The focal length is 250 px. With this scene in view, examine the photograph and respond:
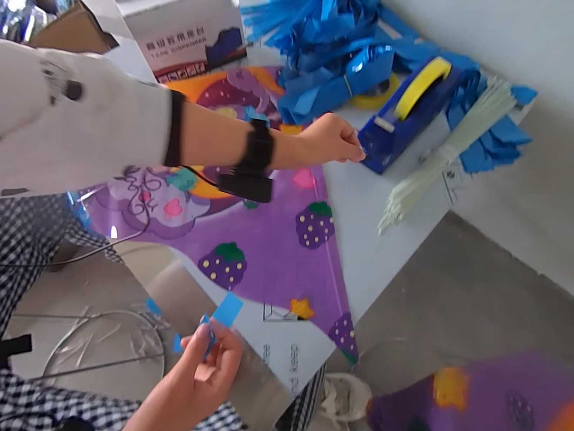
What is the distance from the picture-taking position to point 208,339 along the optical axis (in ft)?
0.902

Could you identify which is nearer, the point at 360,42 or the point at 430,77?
the point at 430,77

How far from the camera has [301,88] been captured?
0.525 metres

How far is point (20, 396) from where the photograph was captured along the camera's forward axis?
306mm

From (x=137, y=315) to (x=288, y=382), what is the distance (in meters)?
0.685

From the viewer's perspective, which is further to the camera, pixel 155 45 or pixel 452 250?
pixel 452 250

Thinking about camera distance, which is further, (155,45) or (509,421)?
(155,45)

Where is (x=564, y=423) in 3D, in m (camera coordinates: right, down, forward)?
(0.387, 0.291, 0.352)

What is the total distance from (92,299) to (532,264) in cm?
146.3

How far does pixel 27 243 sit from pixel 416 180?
697mm

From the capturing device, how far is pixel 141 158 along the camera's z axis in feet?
0.784

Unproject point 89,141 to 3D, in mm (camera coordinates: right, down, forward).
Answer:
(-165, -61, 210)

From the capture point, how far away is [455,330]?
2.529ft

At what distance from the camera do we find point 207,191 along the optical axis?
45.1 centimetres

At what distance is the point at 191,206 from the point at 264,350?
0.847ft

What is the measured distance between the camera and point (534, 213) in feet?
2.564

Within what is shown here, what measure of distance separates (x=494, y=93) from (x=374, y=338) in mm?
706

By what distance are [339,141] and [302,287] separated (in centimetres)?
21.8

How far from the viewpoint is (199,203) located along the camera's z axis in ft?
1.443

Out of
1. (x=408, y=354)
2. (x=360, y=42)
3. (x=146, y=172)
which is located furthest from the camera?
(x=408, y=354)

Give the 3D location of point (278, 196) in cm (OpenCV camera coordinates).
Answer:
(-1.4, -3.4, 44.1)

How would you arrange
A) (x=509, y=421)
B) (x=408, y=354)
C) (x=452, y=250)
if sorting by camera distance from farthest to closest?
1. (x=452, y=250)
2. (x=408, y=354)
3. (x=509, y=421)

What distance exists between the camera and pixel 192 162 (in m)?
0.296
